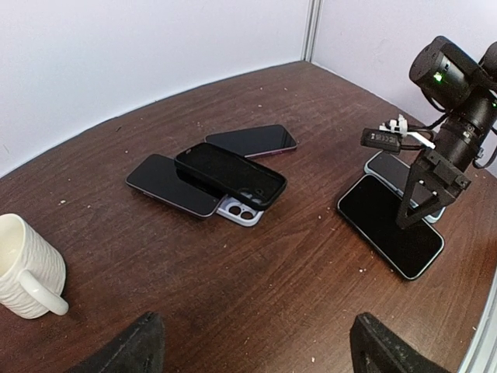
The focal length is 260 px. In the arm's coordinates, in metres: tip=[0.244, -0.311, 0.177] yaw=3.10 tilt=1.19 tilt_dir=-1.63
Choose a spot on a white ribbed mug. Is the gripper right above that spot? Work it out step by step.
White ribbed mug: at (32, 266)
Spot straight below the gripper: (247, 369)
Gap right in the picture: about -0.224 m
Gap up in the picture: about 0.052 m
Picture right, in the arm's axes = (cos(yaw), sin(yaw)) = (cos(3.10), sin(3.10)) = (-0.999, 0.042)
Picture up, in the arm's axes = (-sin(yaw), cos(yaw)) = (-0.042, -0.999)
Move = gap right * picture right + gap up * picture up = -0.224 * (-0.999, 0.042) + 0.052 * (-0.042, -0.999) = (0.222, -0.061) m
New position = tip + move = (0.244, -0.311) + (0.222, -0.061) = (0.466, -0.372) m
Length of the move = sqrt(0.222^2 + (-0.061)^2) = 0.230 m
Lined up (within 0.02 m)? 0.230 >= 0.02, so no
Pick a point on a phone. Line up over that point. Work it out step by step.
Phone: at (370, 205)
Spot straight below the gripper: (247, 369)
Gap right in the picture: about 0.163 m
Gap up in the picture: about 0.199 m
Picture right, in the arm's axes = (cos(yaw), sin(yaw)) = (cos(3.10), sin(3.10)) = (-0.999, 0.042)
Picture up, in the arm's axes = (-sin(yaw), cos(yaw)) = (-0.042, -0.999)
Move = gap right * picture right + gap up * picture up = 0.163 * (-0.999, 0.042) + 0.199 * (-0.042, -0.999) = (-0.171, -0.192) m
New position = tip + move = (0.244, -0.311) + (-0.171, -0.192) = (0.073, -0.503) m
Length of the move = sqrt((-0.171)^2 + (-0.192)^2) = 0.257 m
Lined up before the move (within 0.02 m)? 0.257 >= 0.02, so no
